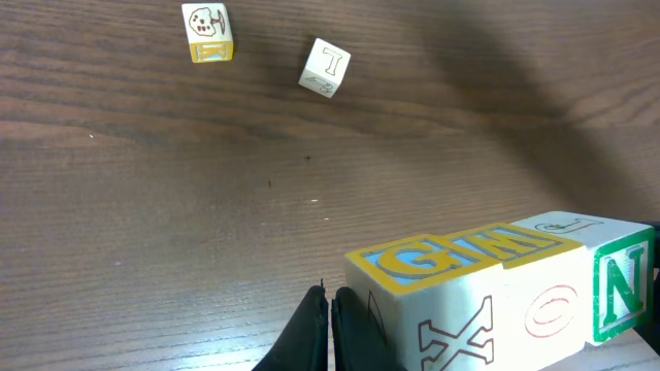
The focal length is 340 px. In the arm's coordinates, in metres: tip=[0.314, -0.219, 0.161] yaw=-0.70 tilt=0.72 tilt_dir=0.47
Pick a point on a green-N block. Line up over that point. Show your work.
Green-N block: pixel (624, 294)
Going straight down, the gripper lands at: (258, 271)
Offset right in the image ≈ 0.082 m
Offset up in the image ≈ 0.004 m
Image right, in the arm's axes = (cos(yaw), sin(yaw)) = (cos(-0.70), sin(-0.70)) = (0.765, -0.644)
Image up, in the arm's axes = (-sin(yaw), cos(yaw)) = (0.644, 0.765)
Move = offset right · image right + offset up · image up = 0.082 · (0.765, -0.644) + 0.004 · (0.644, 0.765) = (0.065, -0.050) m
New position = tip + move = (0.314, -0.219) + (0.065, -0.050) = (0.379, -0.269) m
Length of the move = √(0.065² + (-0.050)²) = 0.082 m
Lined up to begin with (within 0.02 m)? 0.082 ≥ 0.02, so no
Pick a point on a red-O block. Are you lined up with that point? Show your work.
Red-O block: pixel (553, 308)
Going straight down, the gripper lands at: (258, 271)
Offset right in the image ≈ 0.052 m
Offset up in the image ≈ 0.001 m
Image right, in the arm's axes = (cos(yaw), sin(yaw)) = (cos(-0.70), sin(-0.70)) = (0.765, -0.644)
Image up, in the arm's axes = (-sin(yaw), cos(yaw)) = (0.644, 0.765)
Move = offset right · image right + offset up · image up = 0.052 · (0.765, -0.644) + 0.001 · (0.644, 0.765) = (0.040, -0.033) m
New position = tip + move = (0.314, -0.219) + (0.040, -0.033) = (0.354, -0.252) m
Length of the move = √(0.040² + (-0.033)²) = 0.052 m
Lined up (within 0.02 m)? 0.052 ≥ 0.02, so no
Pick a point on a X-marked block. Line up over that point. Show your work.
X-marked block: pixel (443, 308)
Going straight down, the gripper lands at: (258, 271)
Offset right in the image ≈ 0.017 m
Offset up in the image ≈ 0.003 m
Image right, in the arm's axes = (cos(yaw), sin(yaw)) = (cos(-0.70), sin(-0.70)) = (0.765, -0.644)
Image up, in the arm's axes = (-sin(yaw), cos(yaw)) = (0.644, 0.765)
Move = offset right · image right + offset up · image up = 0.017 · (0.765, -0.644) + 0.003 · (0.644, 0.765) = (0.015, -0.009) m
New position = tip + move = (0.314, -0.219) + (0.015, -0.009) = (0.329, -0.228) m
Length of the move = √(0.015² + (-0.009)²) = 0.017 m
Lined up to begin with (within 0.02 m)? 0.017 < 0.02, so yes
